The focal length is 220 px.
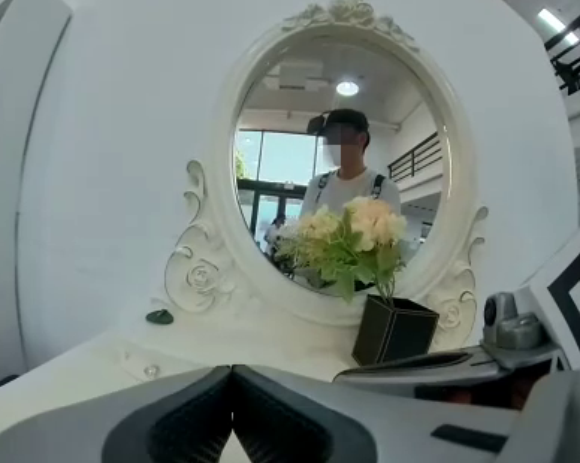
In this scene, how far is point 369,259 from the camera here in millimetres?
325

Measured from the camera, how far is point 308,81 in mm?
477

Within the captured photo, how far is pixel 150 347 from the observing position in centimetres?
26.7

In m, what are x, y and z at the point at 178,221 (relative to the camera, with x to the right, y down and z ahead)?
(-0.232, -0.025, 0.437)

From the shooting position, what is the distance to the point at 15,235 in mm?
395

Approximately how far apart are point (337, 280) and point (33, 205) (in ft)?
2.820

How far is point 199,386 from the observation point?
72 mm

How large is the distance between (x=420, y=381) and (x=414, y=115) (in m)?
0.553

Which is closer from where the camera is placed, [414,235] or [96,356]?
[96,356]

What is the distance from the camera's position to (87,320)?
16.47 inches

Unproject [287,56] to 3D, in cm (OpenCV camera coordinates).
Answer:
(1.6, -39.9, 46.5)

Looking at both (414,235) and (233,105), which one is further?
(414,235)

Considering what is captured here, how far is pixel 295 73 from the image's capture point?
1.556 feet

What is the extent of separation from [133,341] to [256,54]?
59.4cm

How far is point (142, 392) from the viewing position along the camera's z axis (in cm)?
5.9

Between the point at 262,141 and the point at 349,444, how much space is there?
48.7 cm

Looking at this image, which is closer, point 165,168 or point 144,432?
point 144,432

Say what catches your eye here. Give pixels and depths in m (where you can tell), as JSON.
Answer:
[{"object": "black square vase", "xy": [395, 329], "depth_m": 0.314}, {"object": "oval mirror", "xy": [341, 165]}]
